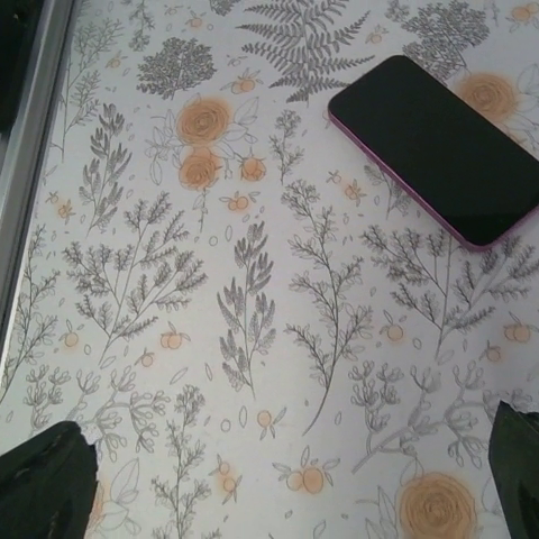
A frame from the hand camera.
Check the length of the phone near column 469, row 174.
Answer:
roughly 5.7 in
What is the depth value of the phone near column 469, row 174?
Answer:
roughly 11.6 in
